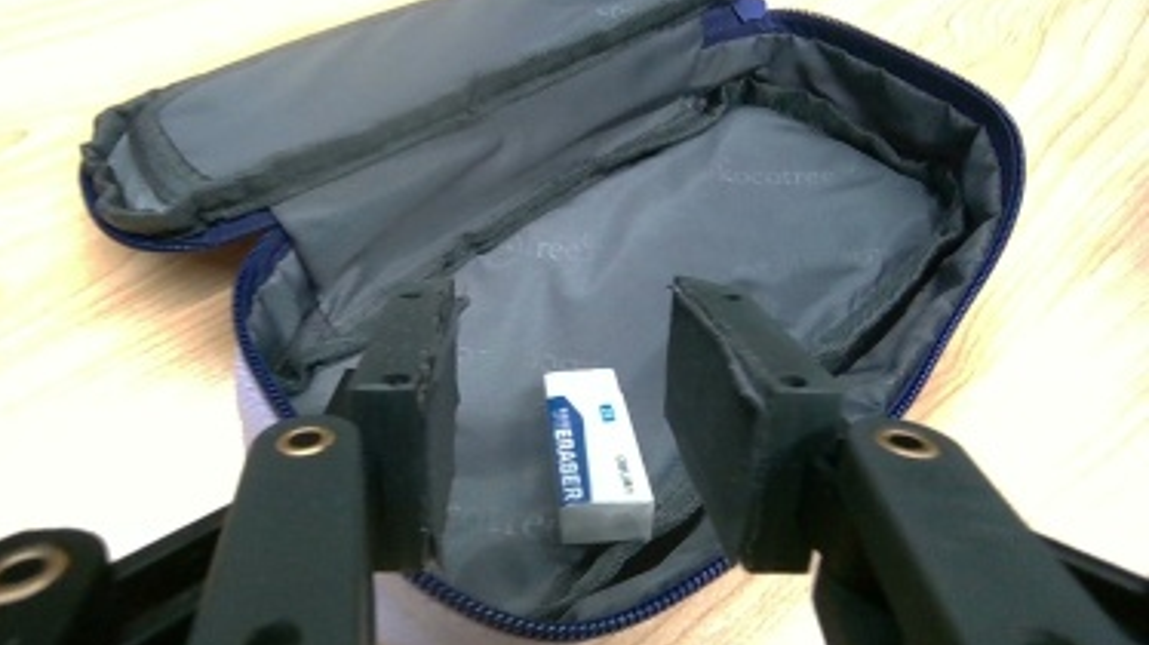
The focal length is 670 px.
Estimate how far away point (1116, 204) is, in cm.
24.0
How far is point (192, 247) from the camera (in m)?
0.161
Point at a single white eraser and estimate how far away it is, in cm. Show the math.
Location: (600, 449)
Endpoints: (590, 371), (609, 542)
Size in pixels = √((609 − 590)² + (542 − 371)²) = 172 px
Real size ≈ 4.0 cm
Distance = focal length × real size ÷ size in pixels = 670 × 4.0 ÷ 172 = 15.6 cm
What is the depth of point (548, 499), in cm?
16.0
